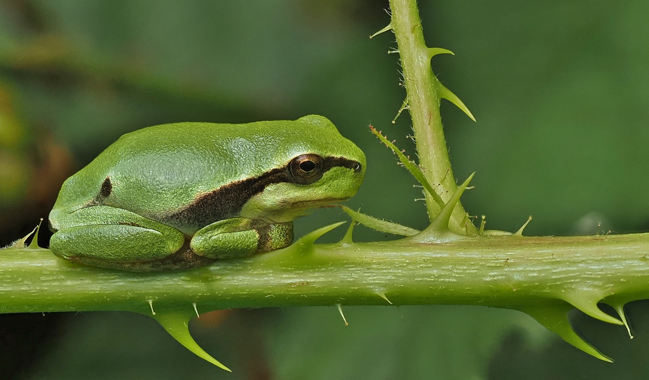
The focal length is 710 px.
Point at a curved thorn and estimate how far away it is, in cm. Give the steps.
Position in the image: (562, 325)
Edges: (528, 306), (612, 362)
Apparent size = √((612 − 528)² + (362 − 306)²) = 101 px
Real size ≈ 1.1 cm
Depth = focal length × real size ÷ apparent size = 710 × 1.1 ÷ 101 = 7.7 cm
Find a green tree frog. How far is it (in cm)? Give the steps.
Position in the image: (202, 192)
Edges: (52, 226), (363, 156)
Apparent size = √((363 − 52)² + (226 − 156)²) = 319 px
Real size ≈ 4.0 cm
Depth = focal length × real size ÷ apparent size = 710 × 4.0 ÷ 319 = 8.9 cm
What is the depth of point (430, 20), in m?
0.121
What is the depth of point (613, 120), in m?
0.103
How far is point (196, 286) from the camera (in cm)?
7.9
